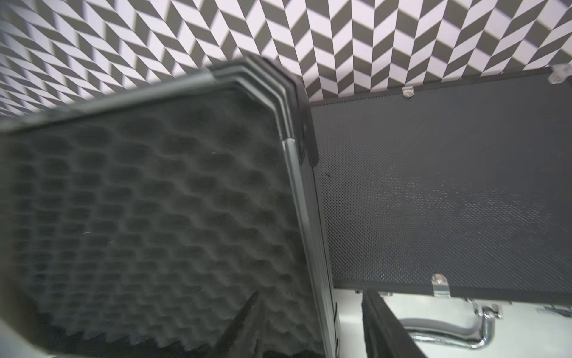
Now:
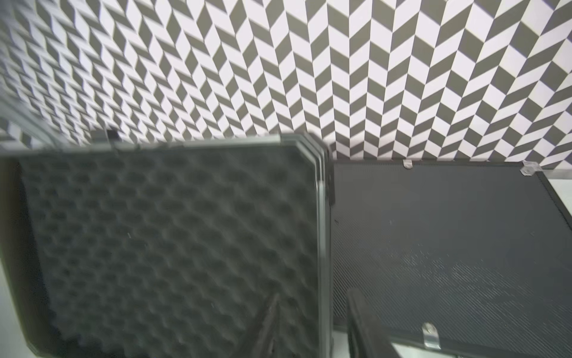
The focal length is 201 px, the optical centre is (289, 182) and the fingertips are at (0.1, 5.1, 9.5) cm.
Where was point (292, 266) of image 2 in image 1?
[277, 241]
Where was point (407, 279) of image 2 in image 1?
[412, 229]
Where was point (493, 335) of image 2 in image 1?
[506, 275]
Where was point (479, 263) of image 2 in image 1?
[492, 199]
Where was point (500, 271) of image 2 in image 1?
[515, 205]
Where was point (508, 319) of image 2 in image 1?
[522, 257]
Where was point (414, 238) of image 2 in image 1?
[419, 180]
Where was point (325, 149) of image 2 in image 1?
[289, 85]
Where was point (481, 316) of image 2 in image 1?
[495, 257]
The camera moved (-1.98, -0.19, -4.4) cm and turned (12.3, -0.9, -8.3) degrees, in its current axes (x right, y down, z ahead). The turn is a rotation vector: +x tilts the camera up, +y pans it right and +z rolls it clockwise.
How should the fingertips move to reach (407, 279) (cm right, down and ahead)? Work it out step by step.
Same point in image 1: (412, 229)
Lens distortion: small, but non-square pixels can throw off triangulation
Estimated depth ≈ 22.0 cm
Right of the camera ≈ 12.9 cm
Down from the camera ≈ 9.9 cm
From the fingertips = (right, down, depth) − fingertips = (12.9, 9.9, 22.0) − (0.1, 5.1, 9.5) = (12.8, 4.8, 12.5) cm
Between the fingers? no
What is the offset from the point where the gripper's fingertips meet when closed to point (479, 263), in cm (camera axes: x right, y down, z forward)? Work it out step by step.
Same point in image 1: (492, 199)
Lens distortion: small
With the camera's turn undone = (492, 199) rotated by (-12.3, 0.9, 8.3) degrees = (503, 277)
Disparity in x = 503 − 479 = 24 px
Pixels from centre = 503 − 289 = 214 px
Depth = (focal length × move right − pixels from centre × move ahead) ÷ disparity = (201 × (-1.98) − 214 × (-4.4)) ÷ 24 = (-397.98 − (-941.6)) ÷ 24 = 543.62 ÷ 24 = 22.7 cm
Right of the camera ≈ 21.5 cm
Down from the camera ≈ 8.5 cm
From the fingertips = (right, down, depth) − fingertips = (21.5, 8.5, 22.7) − (0.1, 5.1, 9.5) = (21.4, 3.4, 13.2) cm
Between the fingers? no
